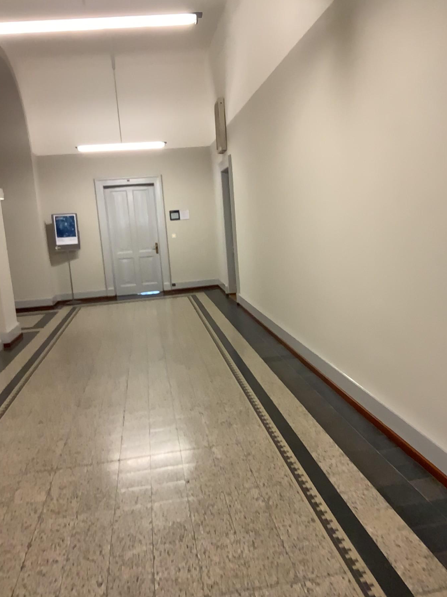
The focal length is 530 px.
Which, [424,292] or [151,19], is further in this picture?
[151,19]

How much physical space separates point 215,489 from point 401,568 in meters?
1.11

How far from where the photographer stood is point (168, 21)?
141 inches

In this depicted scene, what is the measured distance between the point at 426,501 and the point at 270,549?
867mm

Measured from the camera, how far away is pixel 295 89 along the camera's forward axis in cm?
486

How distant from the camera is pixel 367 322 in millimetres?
3770

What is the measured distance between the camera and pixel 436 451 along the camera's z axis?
294 cm

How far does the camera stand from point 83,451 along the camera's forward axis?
3648 millimetres

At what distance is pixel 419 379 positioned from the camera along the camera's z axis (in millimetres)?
3095

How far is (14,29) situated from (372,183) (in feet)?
8.20

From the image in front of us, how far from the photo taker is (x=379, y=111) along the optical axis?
3.23 metres

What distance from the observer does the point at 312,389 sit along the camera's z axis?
4612 mm

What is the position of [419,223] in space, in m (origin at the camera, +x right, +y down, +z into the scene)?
(1.08, -0.41, 2.92)

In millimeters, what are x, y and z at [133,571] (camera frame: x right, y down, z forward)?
(-396, 1203, 2370)

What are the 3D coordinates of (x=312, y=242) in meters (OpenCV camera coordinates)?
(0.81, -0.50, 4.84)

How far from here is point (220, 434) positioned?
12.4 ft

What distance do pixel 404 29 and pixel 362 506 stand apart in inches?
100

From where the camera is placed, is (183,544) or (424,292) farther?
(424,292)

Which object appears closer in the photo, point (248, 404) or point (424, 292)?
point (424, 292)

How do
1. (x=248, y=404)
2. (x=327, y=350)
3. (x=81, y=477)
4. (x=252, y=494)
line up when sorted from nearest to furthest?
(x=252, y=494), (x=81, y=477), (x=248, y=404), (x=327, y=350)

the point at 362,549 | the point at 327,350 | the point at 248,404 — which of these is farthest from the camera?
the point at 327,350

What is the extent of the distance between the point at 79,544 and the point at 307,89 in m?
3.83

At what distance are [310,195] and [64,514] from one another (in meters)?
3.26
